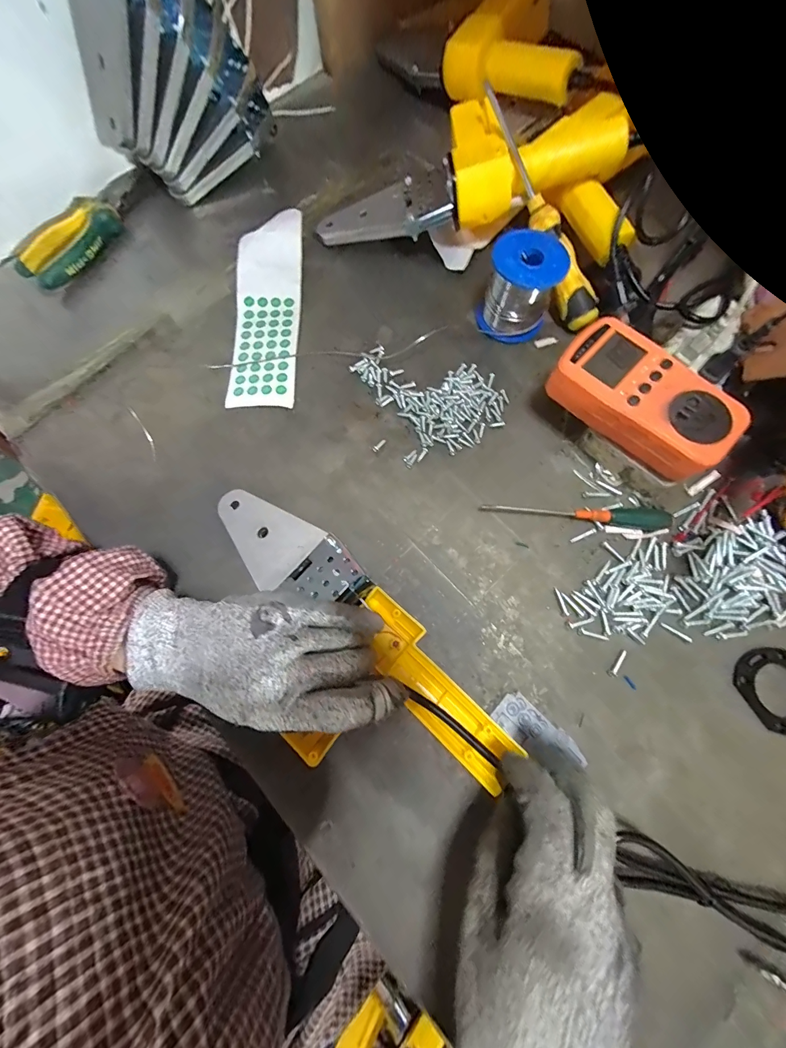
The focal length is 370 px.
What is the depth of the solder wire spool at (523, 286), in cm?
33.2
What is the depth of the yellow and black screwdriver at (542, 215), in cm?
32.8
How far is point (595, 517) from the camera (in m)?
0.29
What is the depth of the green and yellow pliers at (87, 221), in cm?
38.6
